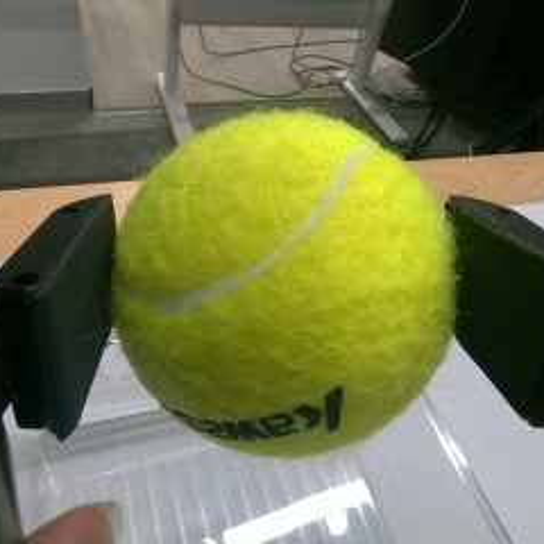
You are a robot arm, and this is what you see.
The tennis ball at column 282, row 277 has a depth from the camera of 8.0 centimetres.
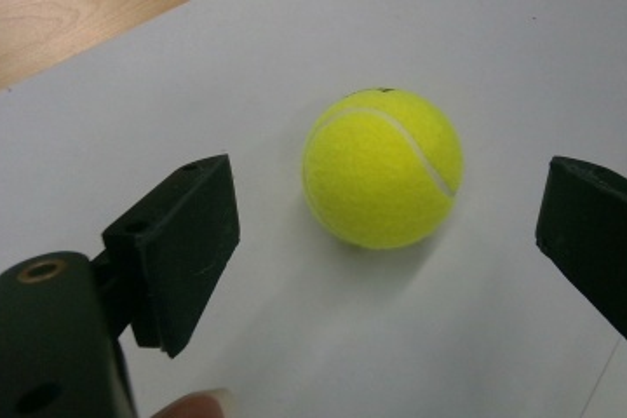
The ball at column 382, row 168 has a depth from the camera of 13.1 centimetres.
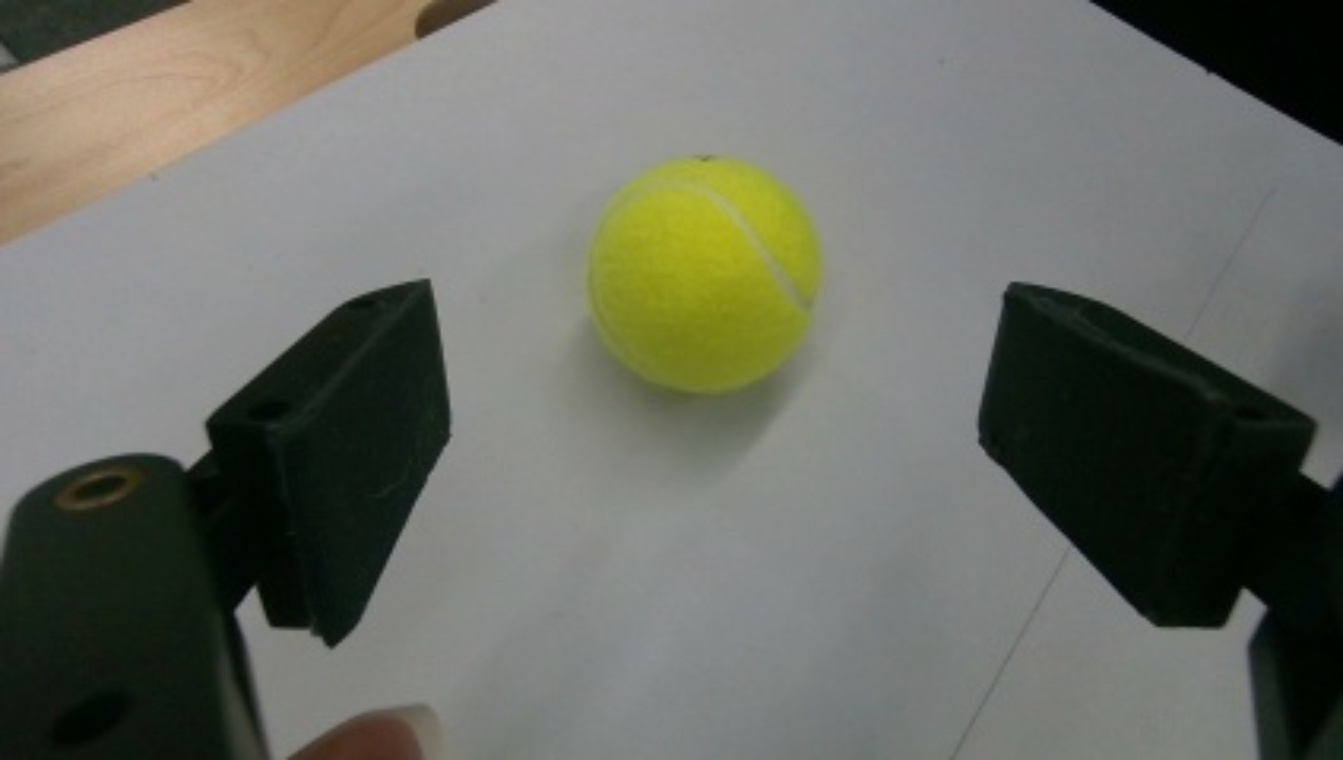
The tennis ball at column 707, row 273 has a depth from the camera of 16.9 centimetres.
